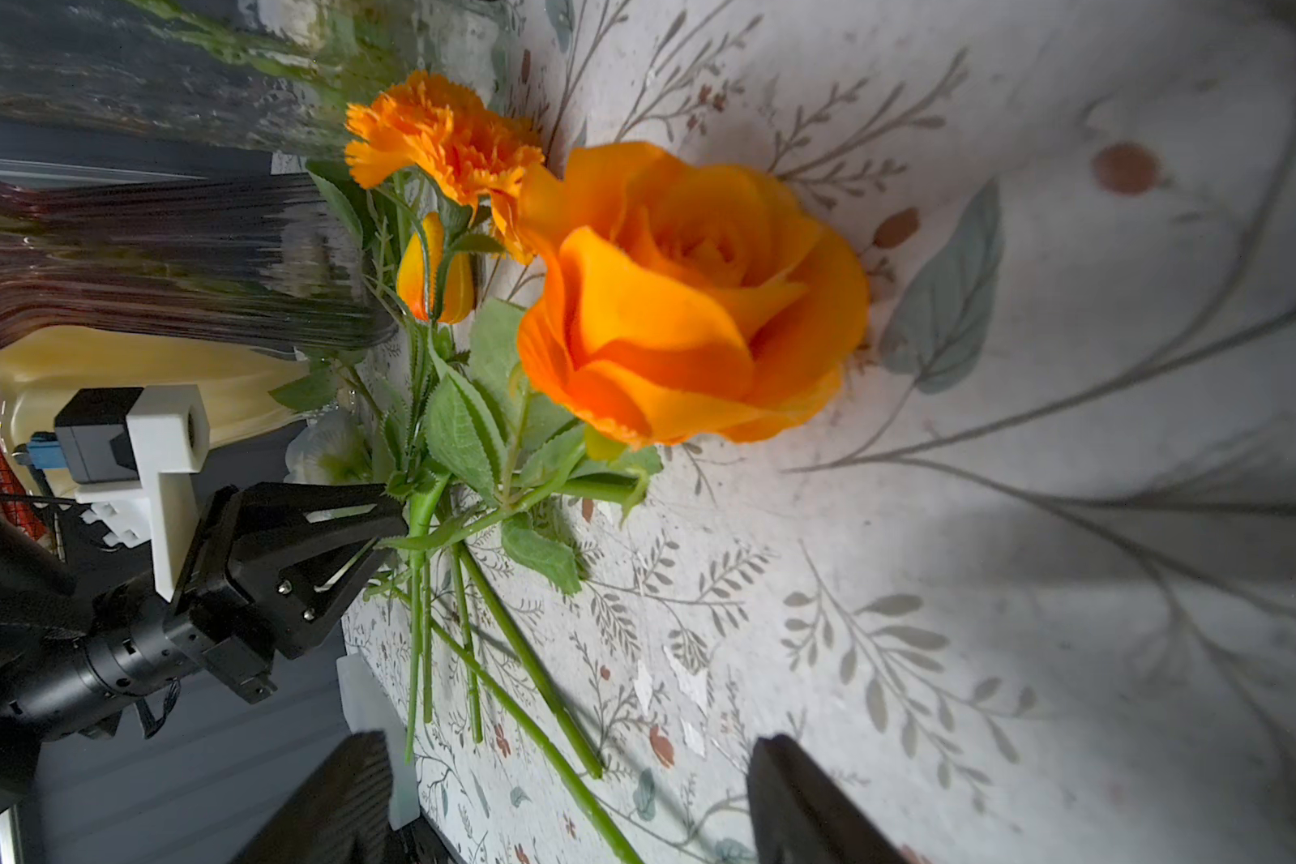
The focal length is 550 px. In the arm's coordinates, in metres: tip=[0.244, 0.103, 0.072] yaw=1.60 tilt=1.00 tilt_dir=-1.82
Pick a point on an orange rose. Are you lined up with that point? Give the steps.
Orange rose: pixel (696, 321)
Spot straight below the gripper: (810, 638)
Error right in the image ≈ 0.001 m
Error up in the image ≈ 0.070 m
Image right, in the arm's axes = (cos(yaw), sin(yaw)) = (cos(1.60), sin(1.60)) = (-0.029, 1.000)
Image up, in the arm's axes = (-sin(yaw), cos(yaw)) = (-1.000, -0.029)
Move = error right · image right + error up · image up = 0.001 · (-0.029, 1.000) + 0.070 · (-1.000, -0.029) = (-0.070, -0.001) m
New position = tip + move = (0.244, 0.103) + (-0.070, -0.001) = (0.174, 0.102) m
Distance to move = √((-0.070)² + (-0.001)²) = 0.070 m
Lined up (within 0.02 m)? 0.070 ≥ 0.02, so no
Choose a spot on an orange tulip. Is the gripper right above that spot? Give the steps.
Orange tulip: pixel (410, 276)
Spot straight below the gripper: (810, 638)
Error right in the image ≈ -0.185 m
Error up in the image ≈ 0.085 m
Image right, in the arm's axes = (cos(yaw), sin(yaw)) = (cos(1.60), sin(1.60)) = (-0.029, 1.000)
Image up, in the arm's axes = (-sin(yaw), cos(yaw)) = (-1.000, -0.029)
Move = error right · image right + error up · image up = -0.185 · (-0.029, 1.000) + 0.085 · (-1.000, -0.029) = (-0.080, -0.187) m
New position = tip + move = (0.244, 0.103) + (-0.080, -0.187) = (0.164, -0.084) m
Distance to move = √((-0.080)² + (-0.187)²) = 0.203 m
Lined up (within 0.02 m)? 0.203 ≥ 0.02, so no
